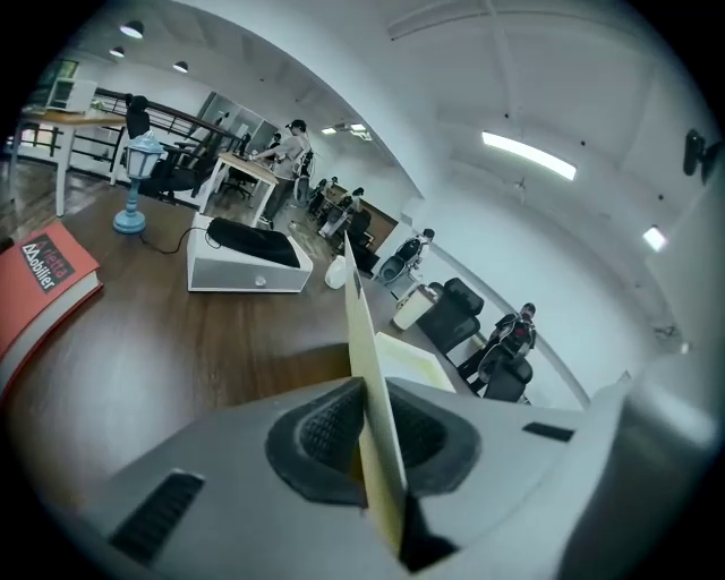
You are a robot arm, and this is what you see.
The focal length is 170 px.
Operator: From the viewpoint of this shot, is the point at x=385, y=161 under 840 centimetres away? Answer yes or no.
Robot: Yes
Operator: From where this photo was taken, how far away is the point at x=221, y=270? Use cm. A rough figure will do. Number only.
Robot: 23
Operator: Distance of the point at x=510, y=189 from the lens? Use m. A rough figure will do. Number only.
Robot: 2.14
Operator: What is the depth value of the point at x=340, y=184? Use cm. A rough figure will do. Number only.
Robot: 469
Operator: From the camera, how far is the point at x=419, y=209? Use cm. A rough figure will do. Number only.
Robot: 328
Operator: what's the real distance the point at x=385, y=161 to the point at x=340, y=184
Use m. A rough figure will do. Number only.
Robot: 1.50
